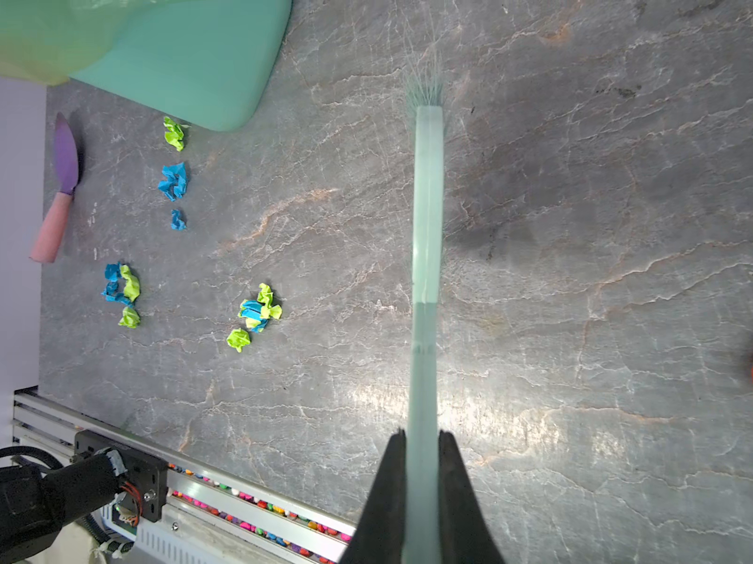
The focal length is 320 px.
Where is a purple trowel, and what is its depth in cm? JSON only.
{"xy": [51, 231], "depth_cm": 47.5}
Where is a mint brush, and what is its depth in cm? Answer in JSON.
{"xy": [424, 87], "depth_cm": 27.9}
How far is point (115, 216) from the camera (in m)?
0.454
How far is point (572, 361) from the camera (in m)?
0.234
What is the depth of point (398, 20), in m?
0.289
